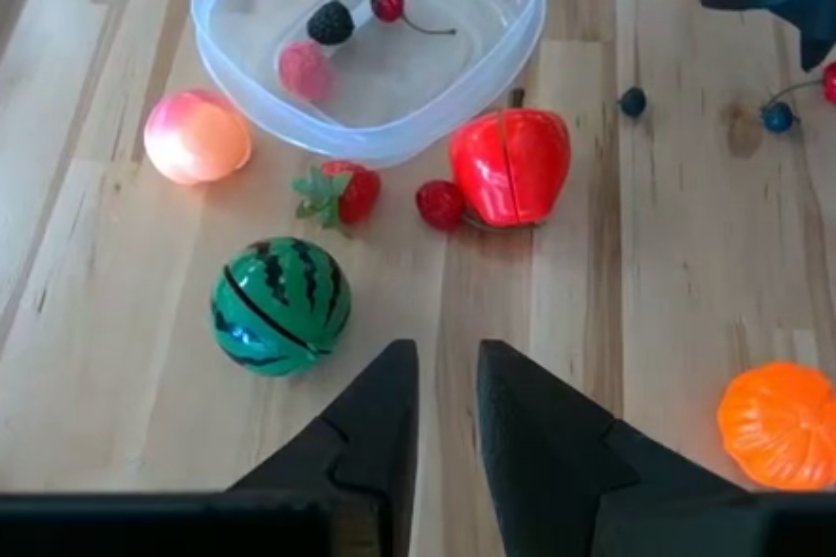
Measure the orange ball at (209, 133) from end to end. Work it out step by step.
True size ≈ 5.3 cm
Endpoints: (147, 146), (249, 126)
Size in the image = √((249 - 147)² + (146 - 126)²) = 104 px
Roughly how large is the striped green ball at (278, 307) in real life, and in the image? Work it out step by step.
True size ≈ 6.0 cm
Endpoints: (248, 369), (311, 243)
Size in the image = √((311 - 248)² + (369 - 243)²) = 141 px
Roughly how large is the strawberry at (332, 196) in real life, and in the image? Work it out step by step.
True size ≈ 3.7 cm
Endpoints: (304, 196), (378, 196)
Size in the image = 378 - 304 = 74 px
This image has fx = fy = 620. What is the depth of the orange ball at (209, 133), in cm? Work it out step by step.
Depth = focal length × true size / size in the image = 620 × 5.3 / 104 = 31.6 cm
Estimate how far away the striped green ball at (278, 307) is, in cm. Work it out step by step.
Depth = focal length × true size / size in the image = 620 × 6.0 / 141 = 26.4 cm
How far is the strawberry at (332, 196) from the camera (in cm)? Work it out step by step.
Depth = focal length × true size / size in the image = 620 × 3.7 / 74 = 31.0 cm
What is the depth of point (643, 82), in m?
0.34
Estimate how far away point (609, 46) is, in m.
0.35
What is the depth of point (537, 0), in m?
0.36
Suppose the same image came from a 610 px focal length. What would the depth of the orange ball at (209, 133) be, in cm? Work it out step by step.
Depth = focal length × true size / size in the image = 610 × 5.3 / 104 = 31.1 cm
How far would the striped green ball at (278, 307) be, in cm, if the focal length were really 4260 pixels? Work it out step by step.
Depth = focal length × true size / size in the image = 4260 × 6.0 / 141 = 181.3 cm
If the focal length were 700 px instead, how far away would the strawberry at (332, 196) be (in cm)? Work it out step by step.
Depth = focal length × true size / size in the image = 700 × 3.7 / 74 = 35.0 cm
